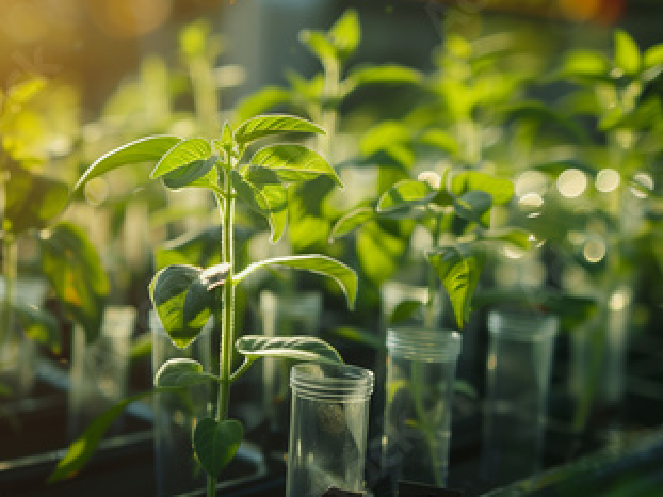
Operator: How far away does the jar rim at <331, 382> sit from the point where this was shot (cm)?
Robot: It's roughly 42.2 cm from the lens.
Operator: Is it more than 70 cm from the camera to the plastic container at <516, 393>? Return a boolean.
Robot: False
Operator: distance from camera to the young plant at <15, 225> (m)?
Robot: The young plant at <15, 225> sits about 0.498 m away.
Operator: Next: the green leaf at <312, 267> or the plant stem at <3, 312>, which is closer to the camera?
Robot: The green leaf is closer.
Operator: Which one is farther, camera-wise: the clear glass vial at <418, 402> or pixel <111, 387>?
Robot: That would be pixel <111, 387>.
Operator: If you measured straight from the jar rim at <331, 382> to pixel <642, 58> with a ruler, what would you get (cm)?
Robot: Roughly 24.1 cm in a straight line.
